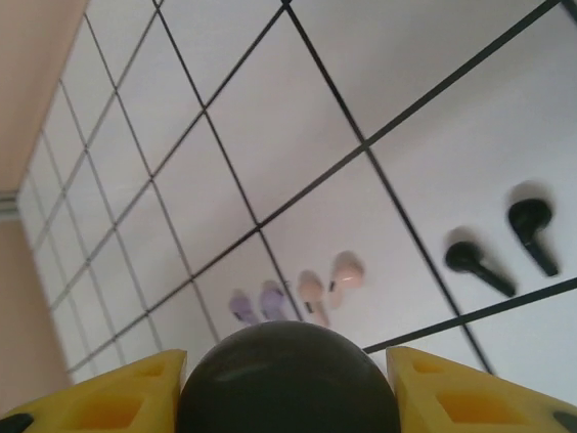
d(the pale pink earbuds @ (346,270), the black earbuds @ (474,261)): 76 mm.
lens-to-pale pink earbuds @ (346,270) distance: 236 mm.
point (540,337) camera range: 174 mm.
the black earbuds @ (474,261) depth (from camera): 179 mm.
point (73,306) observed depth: 553 mm.
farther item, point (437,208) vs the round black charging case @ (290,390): Point (437,208).
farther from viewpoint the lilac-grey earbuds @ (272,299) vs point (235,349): The lilac-grey earbuds @ (272,299).
